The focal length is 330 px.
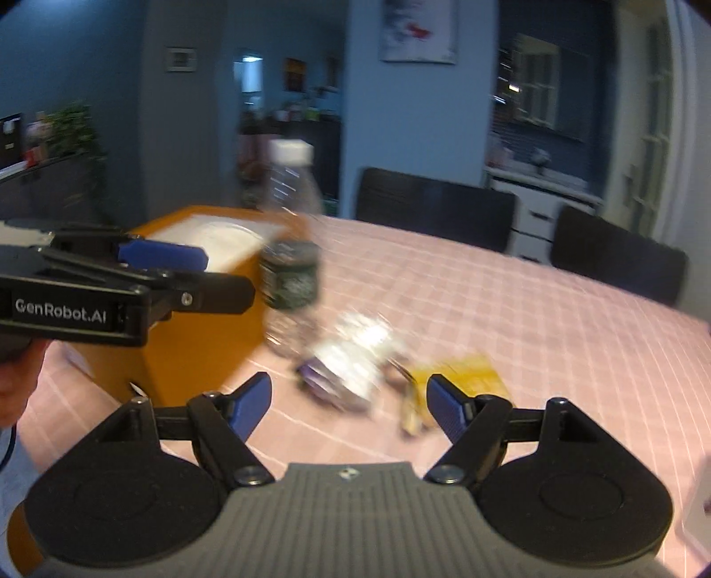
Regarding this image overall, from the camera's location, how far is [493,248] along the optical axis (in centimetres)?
73.3

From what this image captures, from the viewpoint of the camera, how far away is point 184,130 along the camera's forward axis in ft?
6.518

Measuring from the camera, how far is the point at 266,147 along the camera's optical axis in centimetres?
271.6

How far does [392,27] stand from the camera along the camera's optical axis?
1485 millimetres

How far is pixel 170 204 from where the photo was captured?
2.111 metres

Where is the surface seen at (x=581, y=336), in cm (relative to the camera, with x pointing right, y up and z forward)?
(35.3, -5.7, 42.5)

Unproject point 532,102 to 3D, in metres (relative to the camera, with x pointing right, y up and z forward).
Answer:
(1.297, 1.427, 1.842)

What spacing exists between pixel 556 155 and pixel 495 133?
0.488m

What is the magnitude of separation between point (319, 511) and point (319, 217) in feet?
0.943

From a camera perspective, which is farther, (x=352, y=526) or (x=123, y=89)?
(x=123, y=89)

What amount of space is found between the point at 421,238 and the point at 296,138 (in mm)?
2598

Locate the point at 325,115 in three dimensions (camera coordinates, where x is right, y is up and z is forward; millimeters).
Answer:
(-304, 1984, 3203)

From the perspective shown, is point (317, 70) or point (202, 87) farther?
point (317, 70)

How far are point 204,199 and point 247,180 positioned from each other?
0.471 m

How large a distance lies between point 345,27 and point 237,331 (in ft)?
14.383

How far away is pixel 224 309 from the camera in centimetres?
14.0

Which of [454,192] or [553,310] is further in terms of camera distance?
[454,192]

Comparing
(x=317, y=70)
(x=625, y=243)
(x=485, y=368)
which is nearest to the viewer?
(x=485, y=368)

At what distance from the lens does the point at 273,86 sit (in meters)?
2.672

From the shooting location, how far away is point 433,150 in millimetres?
1794

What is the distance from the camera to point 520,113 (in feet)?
6.128

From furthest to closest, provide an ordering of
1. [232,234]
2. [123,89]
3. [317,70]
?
1. [317,70]
2. [123,89]
3. [232,234]

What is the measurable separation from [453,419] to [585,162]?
2.600 m
